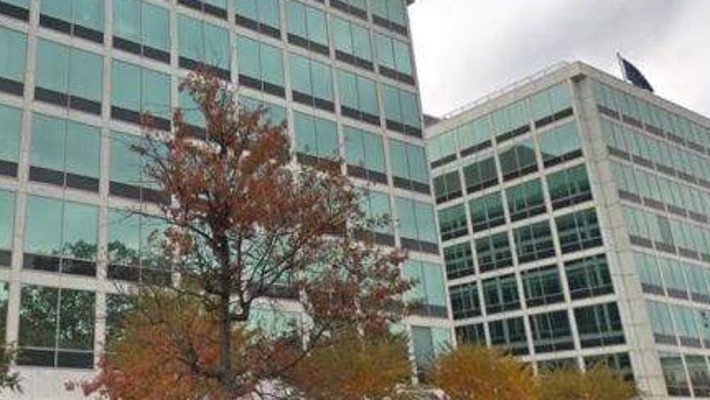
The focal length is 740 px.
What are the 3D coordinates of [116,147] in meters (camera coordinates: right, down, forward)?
(-10.28, -2.25, 30.49)

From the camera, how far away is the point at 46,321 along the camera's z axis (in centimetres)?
2690

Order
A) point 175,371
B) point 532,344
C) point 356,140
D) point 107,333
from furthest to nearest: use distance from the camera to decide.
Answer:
point 532,344 > point 356,140 > point 107,333 > point 175,371

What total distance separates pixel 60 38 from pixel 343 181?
2129 cm

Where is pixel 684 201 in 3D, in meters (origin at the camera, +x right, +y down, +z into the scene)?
(26.12, -0.13, 63.71)

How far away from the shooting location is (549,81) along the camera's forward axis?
62080 millimetres

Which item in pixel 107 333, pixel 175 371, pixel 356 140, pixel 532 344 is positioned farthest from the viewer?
pixel 532 344

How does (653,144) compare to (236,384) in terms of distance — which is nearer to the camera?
(236,384)

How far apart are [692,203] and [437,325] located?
33909 mm

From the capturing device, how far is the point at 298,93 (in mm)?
38561

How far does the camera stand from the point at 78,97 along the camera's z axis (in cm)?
2982

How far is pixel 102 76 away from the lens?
1215 inches

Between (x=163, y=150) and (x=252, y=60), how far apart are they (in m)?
8.62

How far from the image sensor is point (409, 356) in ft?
101

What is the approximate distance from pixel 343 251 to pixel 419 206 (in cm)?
2892

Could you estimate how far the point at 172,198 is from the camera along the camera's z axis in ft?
46.5

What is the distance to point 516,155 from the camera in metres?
64.6

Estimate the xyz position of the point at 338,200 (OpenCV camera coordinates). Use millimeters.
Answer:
(-342, -19, 13668)

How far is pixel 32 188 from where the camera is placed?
27.6m

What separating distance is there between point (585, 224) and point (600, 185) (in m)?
3.16

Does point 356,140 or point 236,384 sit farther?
point 356,140

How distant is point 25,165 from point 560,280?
143 feet

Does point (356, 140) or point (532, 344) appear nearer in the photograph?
point (356, 140)
